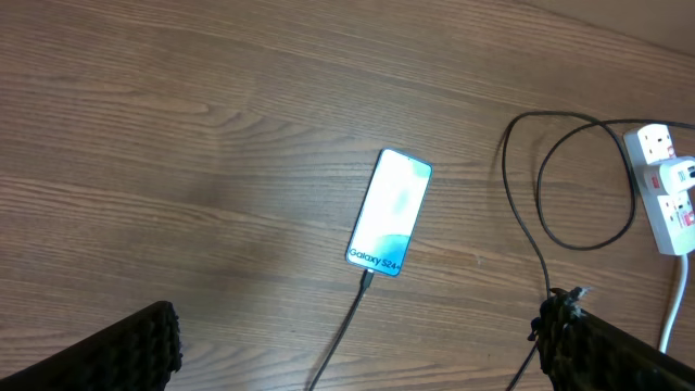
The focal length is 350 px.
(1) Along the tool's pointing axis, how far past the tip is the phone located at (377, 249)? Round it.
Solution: Roughly 31 centimetres
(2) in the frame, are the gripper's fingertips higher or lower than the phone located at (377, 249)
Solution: Lower
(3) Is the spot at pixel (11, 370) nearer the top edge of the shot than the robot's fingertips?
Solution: No
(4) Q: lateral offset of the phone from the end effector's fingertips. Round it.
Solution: Right 4 centimetres
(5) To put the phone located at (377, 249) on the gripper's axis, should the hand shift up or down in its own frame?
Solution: Down
